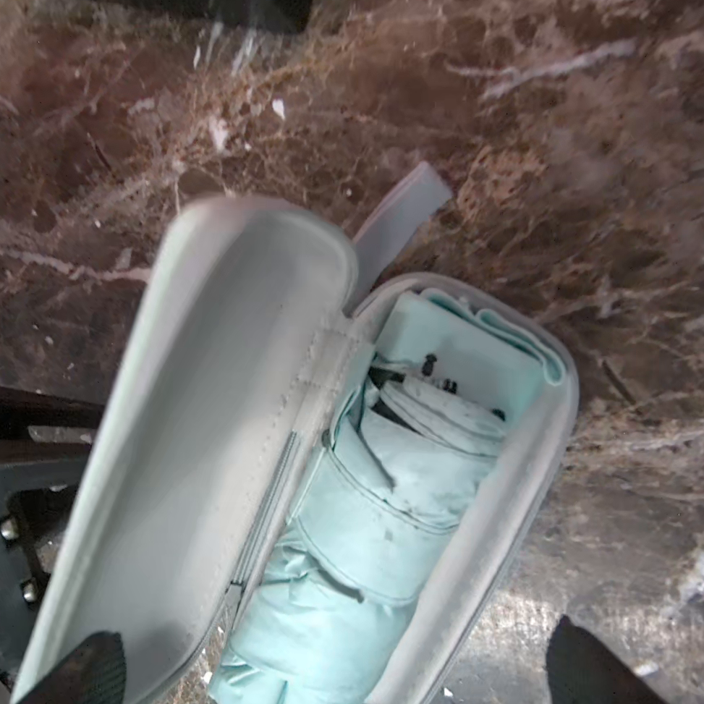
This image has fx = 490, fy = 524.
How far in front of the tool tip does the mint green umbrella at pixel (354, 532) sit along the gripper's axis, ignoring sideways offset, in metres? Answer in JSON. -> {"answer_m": 0.052}
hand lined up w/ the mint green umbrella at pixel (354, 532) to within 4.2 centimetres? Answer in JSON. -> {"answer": true}
